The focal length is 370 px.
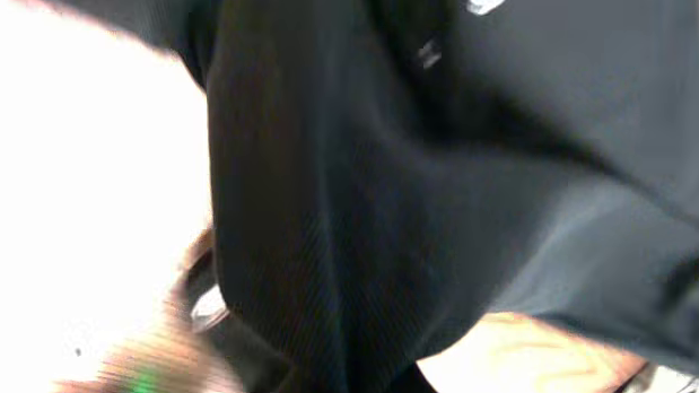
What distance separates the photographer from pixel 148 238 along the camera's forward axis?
0.196m

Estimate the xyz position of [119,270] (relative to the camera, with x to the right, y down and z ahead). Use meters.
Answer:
(-0.123, 0.040, 0.196)

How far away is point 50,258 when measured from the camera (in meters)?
0.182

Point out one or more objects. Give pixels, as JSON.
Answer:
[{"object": "black cloth", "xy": [363, 220]}]

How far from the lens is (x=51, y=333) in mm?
195

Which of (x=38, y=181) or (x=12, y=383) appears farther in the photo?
(x=12, y=383)

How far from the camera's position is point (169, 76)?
0.177 meters

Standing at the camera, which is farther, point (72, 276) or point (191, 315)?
point (191, 315)

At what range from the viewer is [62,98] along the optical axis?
0.164 m

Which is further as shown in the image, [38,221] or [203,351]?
[203,351]

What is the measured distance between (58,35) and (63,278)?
0.384ft

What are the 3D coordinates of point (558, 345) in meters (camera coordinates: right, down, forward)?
(0.226, 0.161, 0.390)

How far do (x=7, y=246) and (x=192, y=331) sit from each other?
4.01 inches

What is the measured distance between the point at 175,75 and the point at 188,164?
44 millimetres

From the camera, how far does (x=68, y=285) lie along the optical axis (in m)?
0.190

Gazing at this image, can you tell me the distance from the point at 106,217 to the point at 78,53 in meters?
0.077

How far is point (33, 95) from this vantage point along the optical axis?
15.9 cm

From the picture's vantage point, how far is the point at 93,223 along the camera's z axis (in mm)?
184
